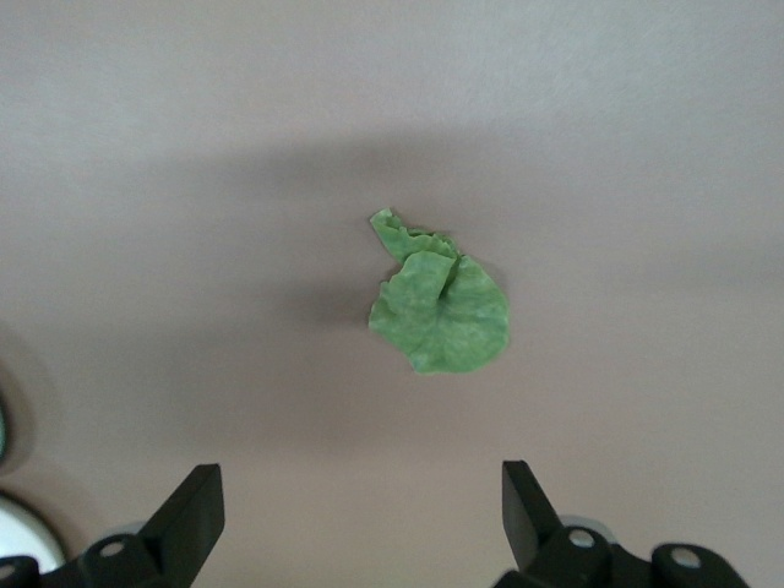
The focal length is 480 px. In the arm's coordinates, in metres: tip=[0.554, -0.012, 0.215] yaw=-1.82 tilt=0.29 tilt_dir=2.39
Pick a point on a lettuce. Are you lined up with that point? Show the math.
Lettuce: at (442, 325)
Where the gripper would land: (417, 274)
Gap right in the image ≈ 0.020 m
Gap up in the image ≈ -0.043 m
Image right, in the arm's axes = (cos(yaw), sin(yaw)) = (cos(-1.82), sin(-1.82)) = (-0.247, -0.969)
Image up, in the arm's axes = (-sin(yaw), cos(yaw)) = (0.969, -0.247)
Move = gap right × image right + gap up × image up = 0.020 × (-0.247, -0.969) + (-0.043) × (0.969, -0.247) = (-0.047, -0.009) m
New position = tip + move = (0.554, -0.012) + (-0.047, -0.009) = (0.507, -0.021) m
Distance to move = √((-0.047)² + (-0.009)²) = 0.048 m
Lined up (within 0.02 m)? 0.048 ≥ 0.02, so no
